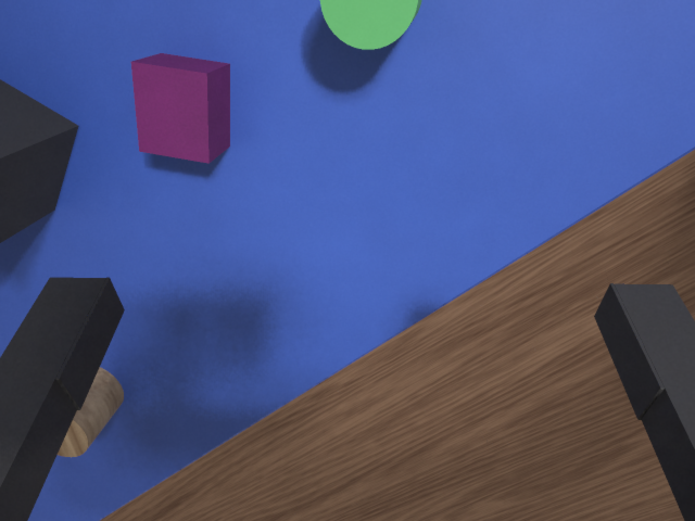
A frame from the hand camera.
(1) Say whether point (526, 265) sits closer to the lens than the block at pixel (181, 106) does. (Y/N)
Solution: N.
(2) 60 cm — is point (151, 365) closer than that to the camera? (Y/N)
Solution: Y.
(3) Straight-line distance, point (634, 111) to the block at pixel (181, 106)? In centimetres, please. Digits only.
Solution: 16.7
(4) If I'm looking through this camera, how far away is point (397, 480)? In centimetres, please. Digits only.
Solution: 133.8
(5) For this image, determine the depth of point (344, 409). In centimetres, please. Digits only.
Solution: 124.8
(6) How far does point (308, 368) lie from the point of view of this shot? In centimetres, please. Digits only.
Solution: 27.5
